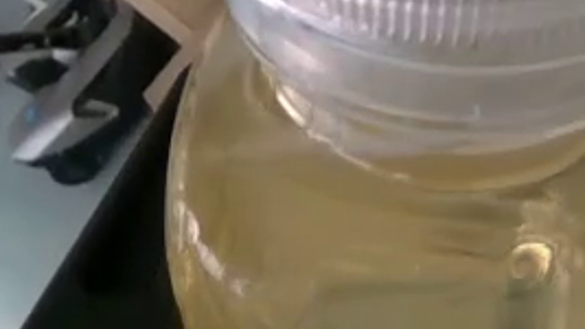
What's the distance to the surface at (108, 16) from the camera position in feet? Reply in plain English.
That's 6.7 feet.

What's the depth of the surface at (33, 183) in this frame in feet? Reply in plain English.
Its depth is about 7.9 feet.

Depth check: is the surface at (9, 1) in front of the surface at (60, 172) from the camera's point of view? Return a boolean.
False

